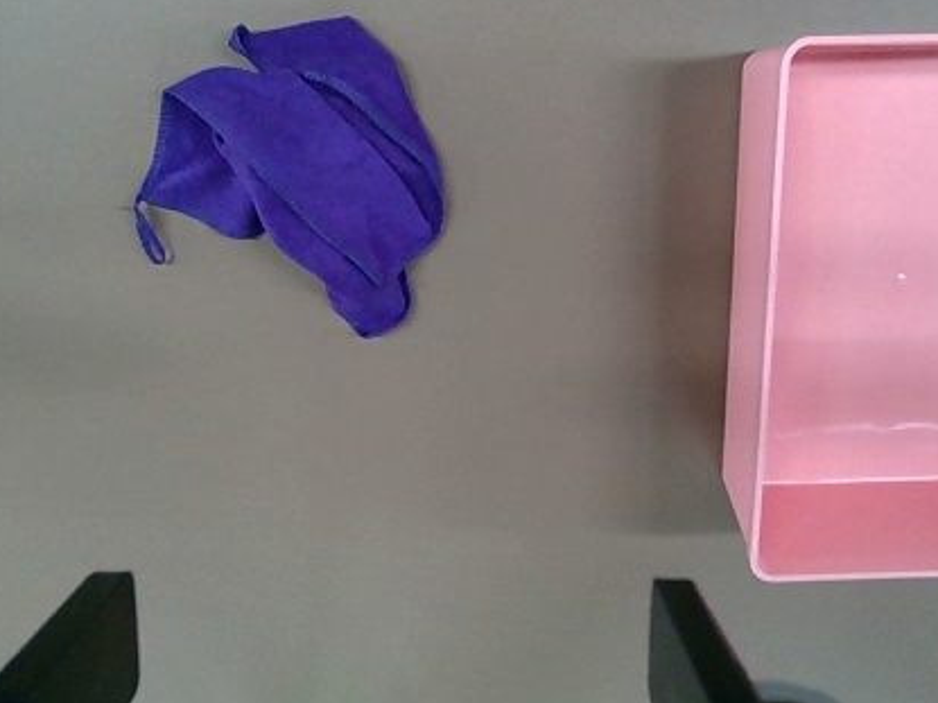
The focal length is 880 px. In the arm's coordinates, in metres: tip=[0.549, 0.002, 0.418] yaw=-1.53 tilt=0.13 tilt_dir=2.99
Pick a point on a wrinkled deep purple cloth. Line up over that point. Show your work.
Wrinkled deep purple cloth: pixel (306, 150)
Going straight down, the gripper lands at: (453, 209)
Error right in the picture ≈ -0.087 m
Error up in the picture ≈ 0.044 m
Picture right, in the arm's axes = (cos(yaw), sin(yaw)) = (cos(-1.53), sin(-1.53)) = (0.041, -0.999)
Picture up, in the arm's axes = (-sin(yaw), cos(yaw)) = (0.999, 0.041)
Move = error right · picture right + error up · picture up = -0.087 · (0.041, -0.999) + 0.044 · (0.999, 0.041) = (0.040, 0.089) m
New position = tip + move = (0.549, 0.002) + (0.040, 0.089) = (0.589, 0.091) m
Distance to move = √(0.040² + 0.089²) = 0.098 m
Lined up already (within 0.02 m)? 0.098 ≥ 0.02, so no
